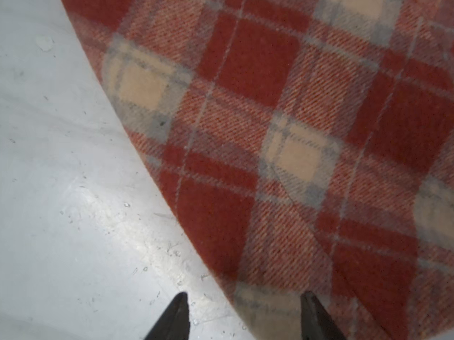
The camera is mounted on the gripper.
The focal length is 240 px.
What left-right and up-down translation of the end effector aligns it with the plaid cloth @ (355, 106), leaving depth alone? Roughly is fine. -> Right: 6 centimeters, then up: 6 centimeters.
Please estimate how far the plaid cloth lies ahead of the gripper tips along its pointing axis. Roughly is fine. -> 7 centimeters.
